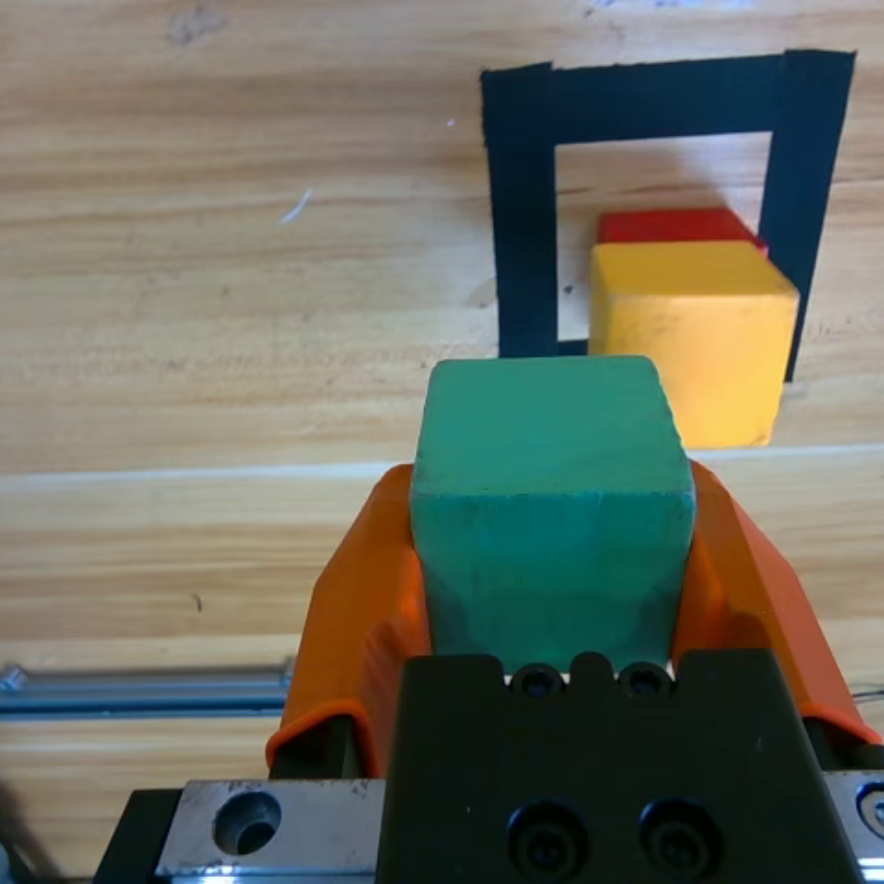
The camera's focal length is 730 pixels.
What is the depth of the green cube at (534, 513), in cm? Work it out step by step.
True size ~ 4.1 cm
Edges: (413, 517), (695, 509)
Size in the image = sqrt((695 - 413)**2 + (517 - 509)**2) = 282 px
Distance from the camera = focal length * true size / size in the image = 730 * 4.1 / 282 = 10.6 cm
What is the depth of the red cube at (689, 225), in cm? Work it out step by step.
True size ~ 4.3 cm
Edges: (600, 220), (750, 230)
Size in the image = sqrt((750 - 600)**2 + (230 - 220)**2) = 150 px
Distance from the camera = focal length * true size / size in the image = 730 * 4.3 / 150 = 20.9 cm
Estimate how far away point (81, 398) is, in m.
0.26
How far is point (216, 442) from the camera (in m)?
0.27
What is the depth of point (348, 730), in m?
0.09
